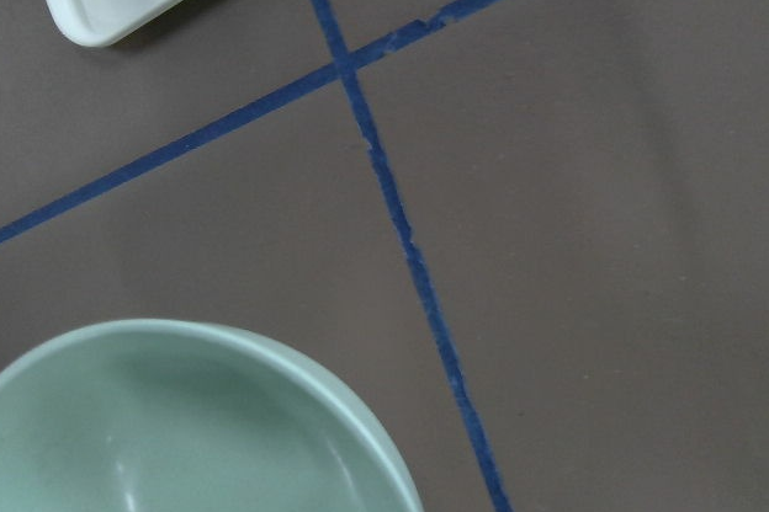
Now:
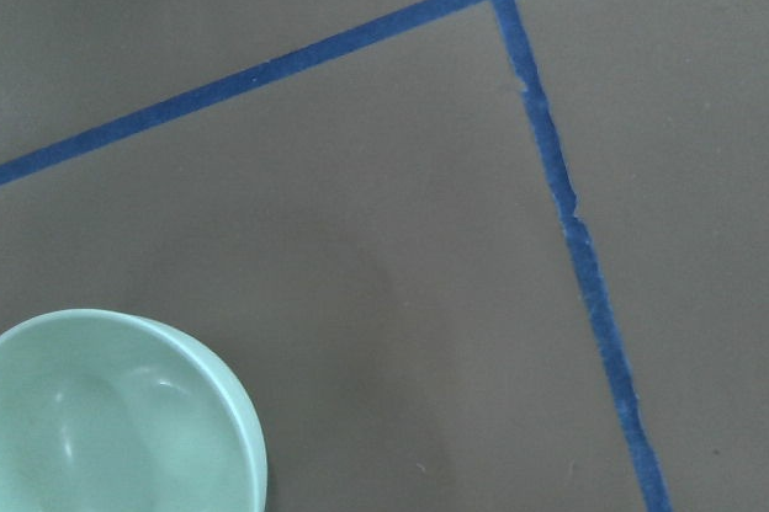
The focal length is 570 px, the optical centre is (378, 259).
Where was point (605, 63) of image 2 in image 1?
[426, 125]
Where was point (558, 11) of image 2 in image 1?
[390, 85]
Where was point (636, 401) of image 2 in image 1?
[462, 377]
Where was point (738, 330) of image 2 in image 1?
[532, 326]
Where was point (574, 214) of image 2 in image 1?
[411, 241]
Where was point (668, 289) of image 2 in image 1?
[480, 296]
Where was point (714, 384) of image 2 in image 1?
[515, 365]
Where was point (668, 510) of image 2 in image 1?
[487, 453]
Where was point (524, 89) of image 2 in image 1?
[369, 147]
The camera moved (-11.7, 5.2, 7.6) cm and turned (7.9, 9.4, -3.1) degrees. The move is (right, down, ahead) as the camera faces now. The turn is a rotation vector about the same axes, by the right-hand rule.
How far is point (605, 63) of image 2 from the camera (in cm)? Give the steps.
Match in image 1: (426, 125)
Lens distortion: small
Without the rotation = (426, 125) rotated by (-7.9, -9.4, 3.1) degrees = (337, 206)
Parallax in x = 337 - 605 = -268 px
Pixels from centre = 337 - 378 = -41 px
Depth = (focal length * move right - pixels from centre * move ahead) / parallax = (570 * (-11.7) - (-41) * 7.6) / (-268) = (-6669 - (-311.6)) / (-268) = -6357.4 / (-268) = 23.7 cm
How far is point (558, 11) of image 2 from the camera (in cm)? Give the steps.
Match in image 1: (390, 85)
Lens distortion: small
Without the rotation = (390, 85) rotated by (-7.9, -9.4, 3.1) degrees = (304, 165)
Parallax in x = 304 - 558 = -254 px
Pixels from centre = 304 - 378 = -74 px
Depth = (focal length * move right - pixels from centre * move ahead) / parallax = (570 * (-11.7) - (-74) * 7.6) / (-254) = (-6669 - (-562.4)) / (-254) = -6106.6 / (-254) = 24.0 cm
